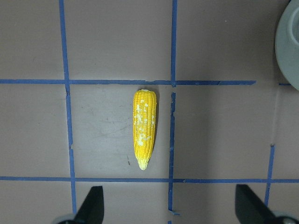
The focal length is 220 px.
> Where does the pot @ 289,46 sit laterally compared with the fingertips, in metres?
right: 0.263
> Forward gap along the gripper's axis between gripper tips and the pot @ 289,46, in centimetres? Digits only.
29.4
